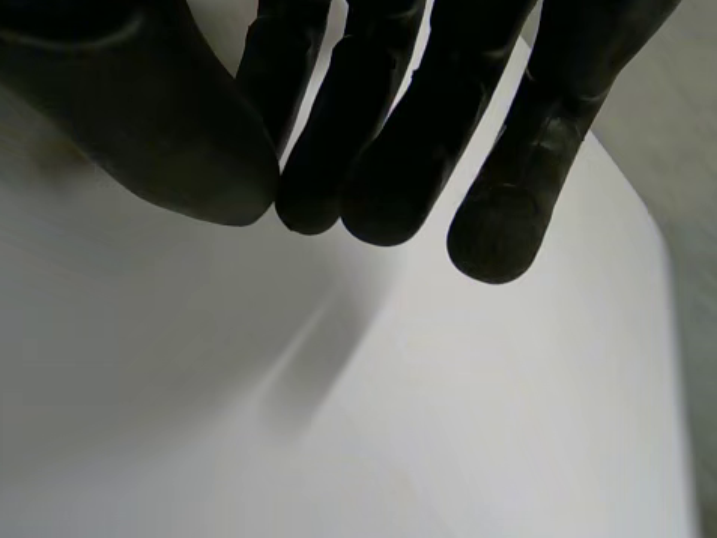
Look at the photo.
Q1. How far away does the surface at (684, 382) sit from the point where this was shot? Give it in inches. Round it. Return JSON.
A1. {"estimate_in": 28}

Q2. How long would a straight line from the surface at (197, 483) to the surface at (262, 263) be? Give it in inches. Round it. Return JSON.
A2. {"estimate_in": 2}

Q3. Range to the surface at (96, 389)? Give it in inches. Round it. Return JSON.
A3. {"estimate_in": 4}

